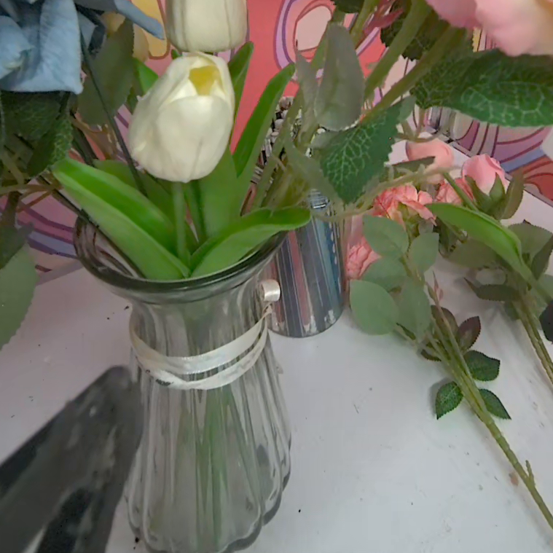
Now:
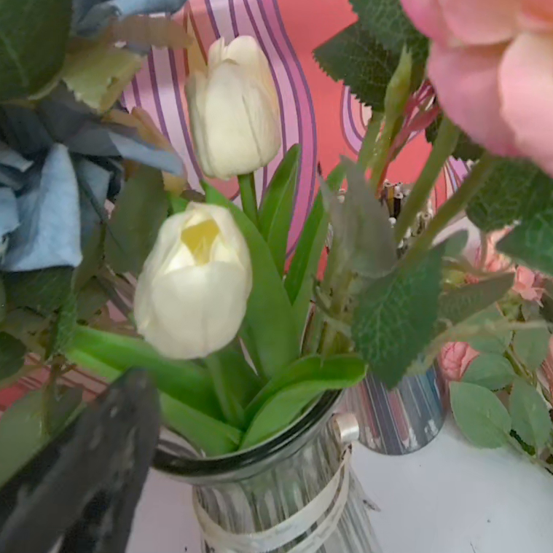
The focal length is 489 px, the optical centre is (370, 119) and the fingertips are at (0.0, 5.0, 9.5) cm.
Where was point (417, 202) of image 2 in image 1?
[376, 79]
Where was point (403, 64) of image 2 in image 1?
out of view
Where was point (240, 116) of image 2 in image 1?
out of view
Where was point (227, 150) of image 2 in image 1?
[202, 27]
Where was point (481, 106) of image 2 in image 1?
out of view
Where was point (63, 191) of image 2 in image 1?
[67, 27]
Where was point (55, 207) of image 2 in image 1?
[59, 40]
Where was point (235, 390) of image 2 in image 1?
[188, 232]
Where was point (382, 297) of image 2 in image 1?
[346, 139]
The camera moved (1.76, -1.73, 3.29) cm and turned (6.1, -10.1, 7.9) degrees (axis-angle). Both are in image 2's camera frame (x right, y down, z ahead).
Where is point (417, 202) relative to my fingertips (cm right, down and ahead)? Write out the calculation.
In image 1: (376, 79)
Lens distortion: small, but non-square pixels can throw off triangulation
Estimated depth ≈ 11.3 cm
Right of the camera = (x − centre x) × depth ÷ focal length = (417 − 370) × 11.3 ÷ 489 = 1.1 cm
Down from the camera = (y − centre y) × depth ÷ focal length = (202 − 119) × 11.3 ÷ 489 = 1.9 cm
From the fingertips = (right, down, depth) − fingertips = (1.1, 1.9, 11.3) − (0.0, 5.0, 9.5) = (1.1, -3.1, 1.8) cm
Between the fingers? no
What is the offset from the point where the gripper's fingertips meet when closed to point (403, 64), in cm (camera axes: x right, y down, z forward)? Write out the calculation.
In image 1: out of view, so can't triangulate
Estimated depth ≈ 11.4 cm
Right of the camera = (x − centre x) × depth ÷ focal length = (403 − 370) × 11.4 ÷ 489 = 0.8 cm
Down from the camera = (y − centre y) × depth ÷ focal length = (64 − 119) × 11.4 ÷ 489 = -1.3 cm
From the fingertips = (right, down, depth) − fingertips = (0.8, -1.3, 11.4) − (0.0, 5.0, 9.5) = (0.8, -6.3, 1.9) cm
Between the fingers? no
